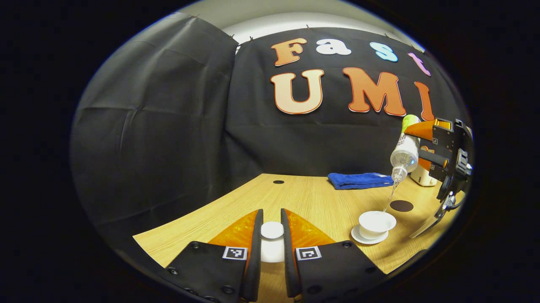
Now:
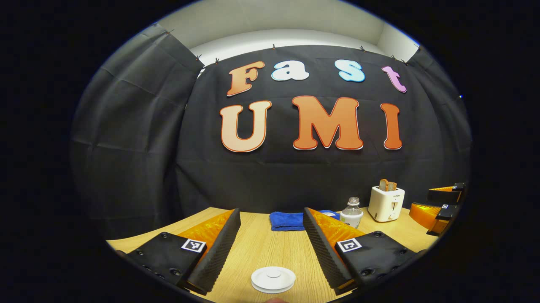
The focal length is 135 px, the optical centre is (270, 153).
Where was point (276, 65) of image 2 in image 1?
[317, 42]
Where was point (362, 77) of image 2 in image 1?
[395, 58]
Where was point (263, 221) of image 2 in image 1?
[322, 182]
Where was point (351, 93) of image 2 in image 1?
[390, 70]
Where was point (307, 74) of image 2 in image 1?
[349, 50]
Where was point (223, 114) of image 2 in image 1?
[274, 81]
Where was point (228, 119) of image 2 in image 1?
[280, 85]
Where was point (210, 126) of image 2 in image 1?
[260, 93]
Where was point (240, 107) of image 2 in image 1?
[293, 75]
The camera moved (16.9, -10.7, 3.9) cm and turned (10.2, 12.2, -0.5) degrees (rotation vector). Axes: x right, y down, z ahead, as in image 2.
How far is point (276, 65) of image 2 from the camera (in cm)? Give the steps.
Same point in image 1: (317, 42)
Lens distortion: too large to triangulate
Depth ≈ 76.0 cm
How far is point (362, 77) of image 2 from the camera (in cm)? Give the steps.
Same point in image 1: (395, 58)
Lens distortion: too large to triangulate
Depth ≈ 60.0 cm
